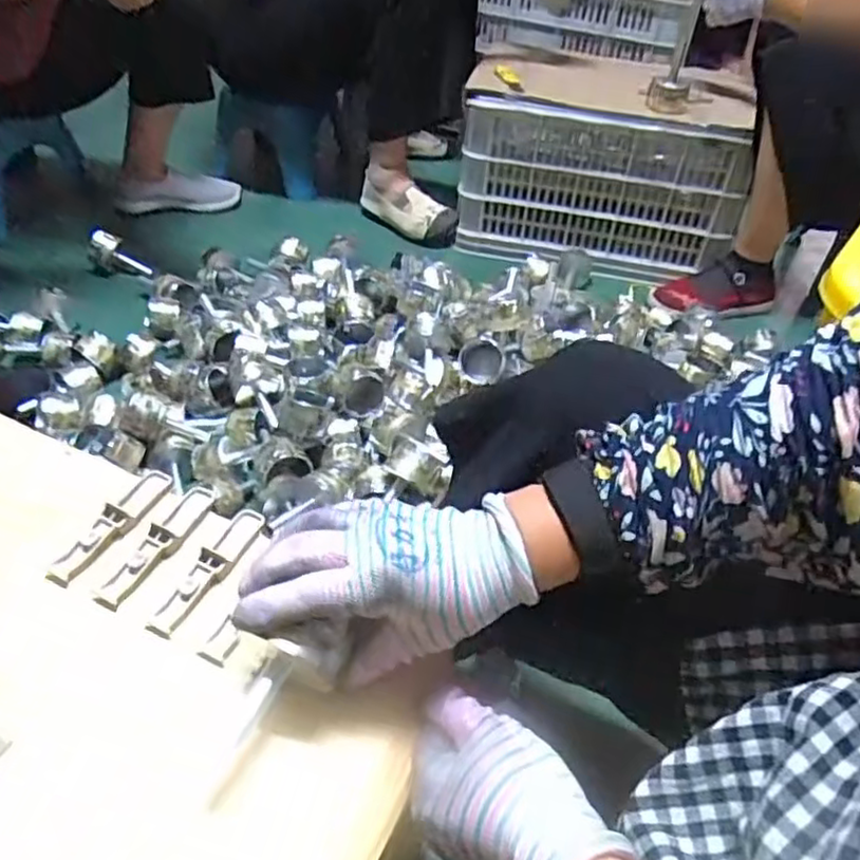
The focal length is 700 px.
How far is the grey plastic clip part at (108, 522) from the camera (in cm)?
47.8
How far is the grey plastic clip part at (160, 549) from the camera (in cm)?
46.2
